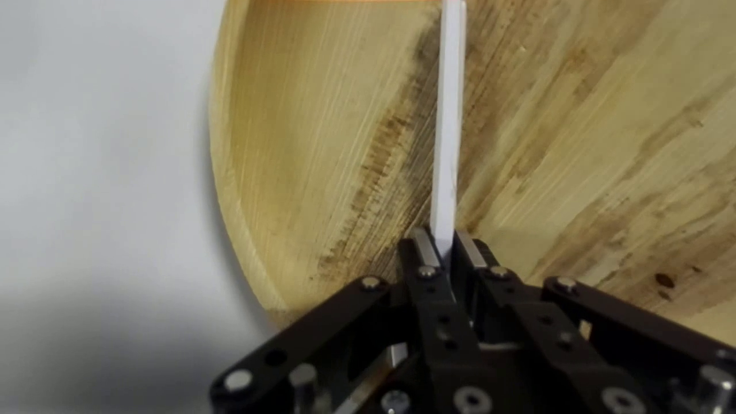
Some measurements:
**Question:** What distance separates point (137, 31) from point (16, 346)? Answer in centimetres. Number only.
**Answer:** 16.9

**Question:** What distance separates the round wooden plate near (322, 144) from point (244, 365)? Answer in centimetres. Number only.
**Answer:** 10.6

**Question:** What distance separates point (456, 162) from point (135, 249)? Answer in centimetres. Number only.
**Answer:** 15.9

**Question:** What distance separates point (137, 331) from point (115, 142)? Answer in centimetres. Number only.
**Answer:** 9.6

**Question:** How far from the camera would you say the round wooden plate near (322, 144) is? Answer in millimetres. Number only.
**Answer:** 176

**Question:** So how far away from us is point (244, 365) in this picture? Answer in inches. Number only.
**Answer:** 3.6

